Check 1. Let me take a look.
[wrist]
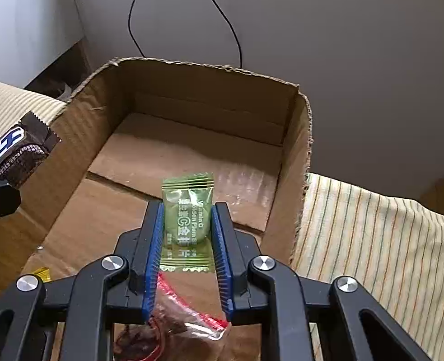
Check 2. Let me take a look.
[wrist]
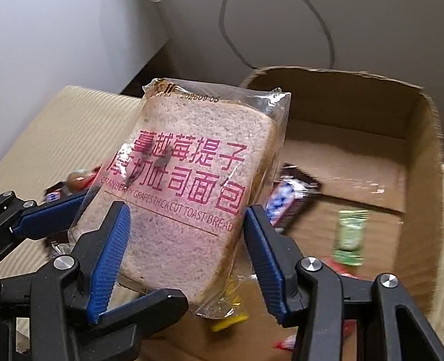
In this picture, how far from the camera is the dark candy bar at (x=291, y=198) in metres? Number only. 0.217
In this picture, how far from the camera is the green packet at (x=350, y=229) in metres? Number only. 0.210
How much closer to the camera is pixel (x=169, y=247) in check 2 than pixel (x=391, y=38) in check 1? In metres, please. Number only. 0.235
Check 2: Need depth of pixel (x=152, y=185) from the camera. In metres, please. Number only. 0.124
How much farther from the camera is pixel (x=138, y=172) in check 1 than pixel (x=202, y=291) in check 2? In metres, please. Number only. 0.114
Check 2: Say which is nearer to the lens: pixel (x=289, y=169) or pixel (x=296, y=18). pixel (x=289, y=169)
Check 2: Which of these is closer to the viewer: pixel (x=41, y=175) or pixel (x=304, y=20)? pixel (x=41, y=175)
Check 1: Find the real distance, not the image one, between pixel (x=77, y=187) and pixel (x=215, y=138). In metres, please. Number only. 0.126
